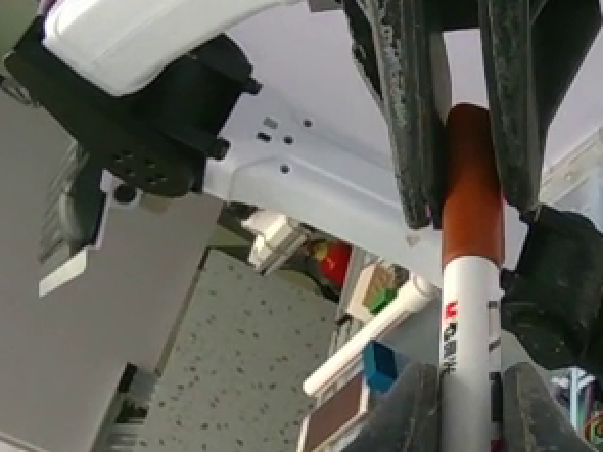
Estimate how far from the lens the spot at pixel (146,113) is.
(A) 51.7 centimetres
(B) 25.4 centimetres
A
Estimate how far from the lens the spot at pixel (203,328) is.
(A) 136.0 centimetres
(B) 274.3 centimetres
B
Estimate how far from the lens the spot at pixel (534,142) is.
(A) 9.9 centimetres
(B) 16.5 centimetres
B
